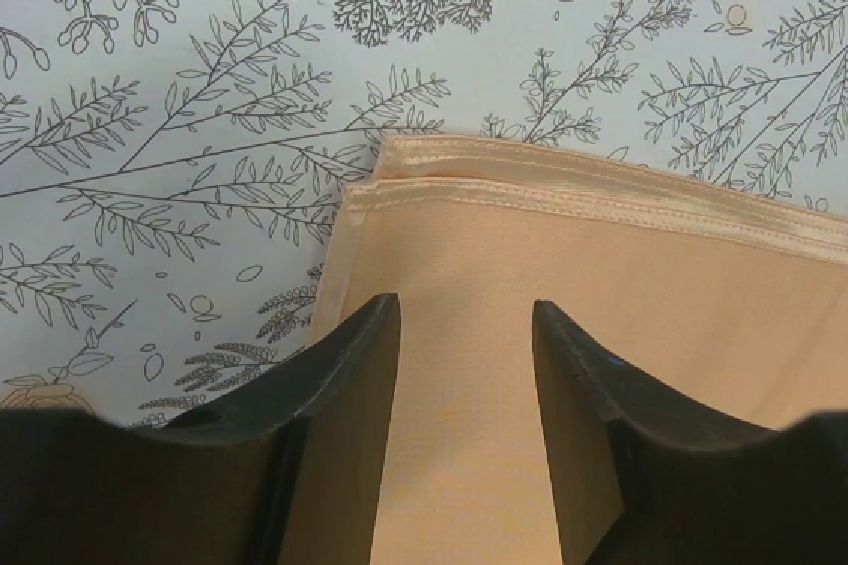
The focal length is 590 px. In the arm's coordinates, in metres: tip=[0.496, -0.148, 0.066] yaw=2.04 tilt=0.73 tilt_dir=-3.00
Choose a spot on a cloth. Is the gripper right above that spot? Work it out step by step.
Cloth: at (773, 310)
Going straight down, the gripper lands at: (428, 270)
Error right in the image ≈ 0.140 m
Error up in the image ≈ -0.025 m
Image right, in the arm's axes = (cos(yaw), sin(yaw)) = (cos(2.04), sin(2.04)) = (-0.452, 0.892)
Image up, in the arm's axes = (-sin(yaw), cos(yaw)) = (-0.892, -0.452)
Move = error right · image right + error up · image up = 0.140 · (-0.452, 0.892) + (-0.025) · (-0.892, -0.452) = (-0.041, 0.136) m
Goal = tip + move = (0.496, -0.148) + (-0.041, 0.136) = (0.455, -0.012) m
Distance to move = √((-0.041)² + 0.136²) = 0.142 m
Lined up (within 0.02 m)? 0.142 ≥ 0.02, so no
